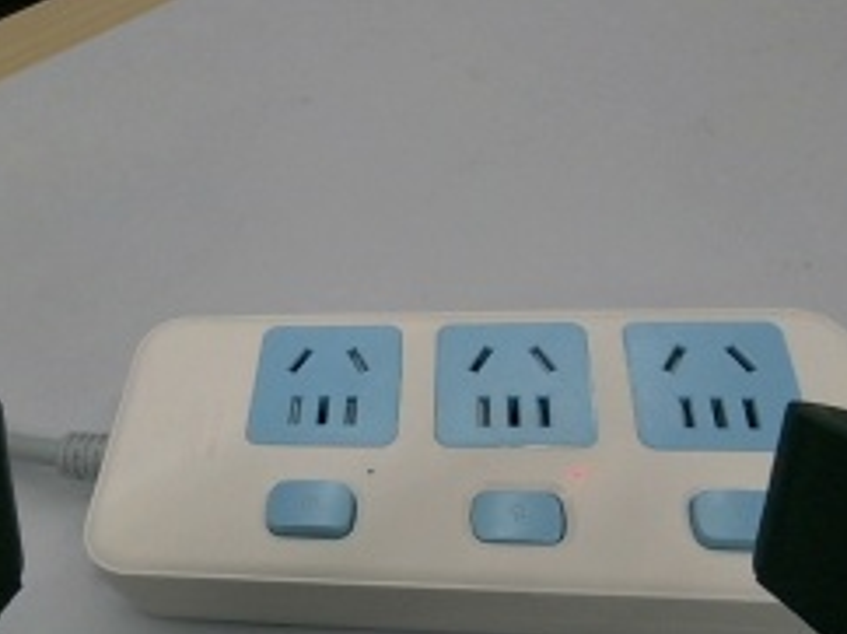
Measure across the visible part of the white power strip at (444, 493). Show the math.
True span ≈ 7.2 cm
Edges: (444, 313), (444, 628)
Span in the image = 628 − 313 = 315 px
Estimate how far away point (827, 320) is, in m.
0.167
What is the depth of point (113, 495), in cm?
16.8
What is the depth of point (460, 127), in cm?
26.5
